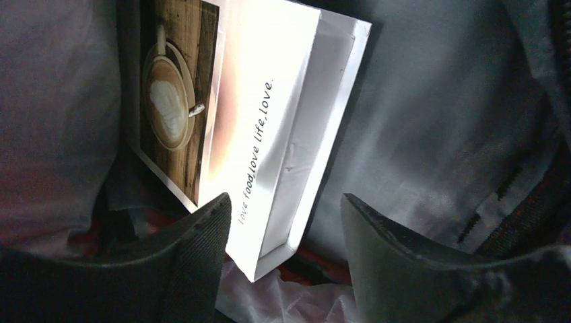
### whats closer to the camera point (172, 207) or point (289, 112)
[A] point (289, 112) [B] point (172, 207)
A

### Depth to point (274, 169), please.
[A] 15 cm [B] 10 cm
A

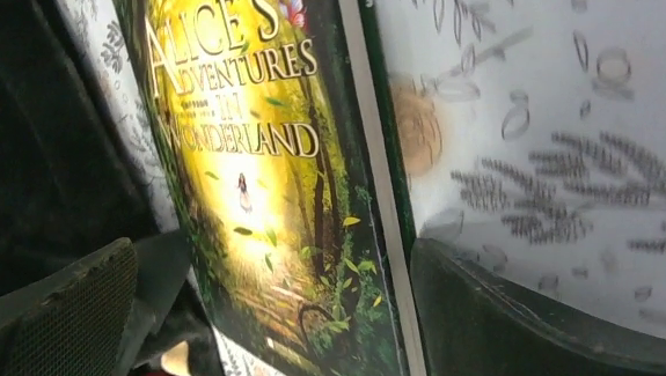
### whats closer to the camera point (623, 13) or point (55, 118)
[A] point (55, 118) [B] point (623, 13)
B

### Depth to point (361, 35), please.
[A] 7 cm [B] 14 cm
B

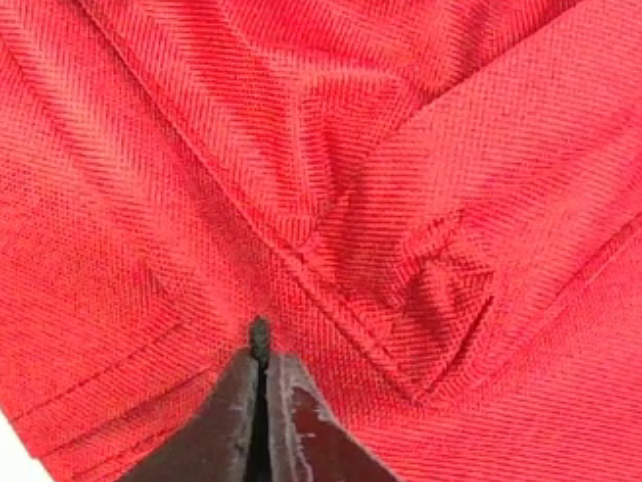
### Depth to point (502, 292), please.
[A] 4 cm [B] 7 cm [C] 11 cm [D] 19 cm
D

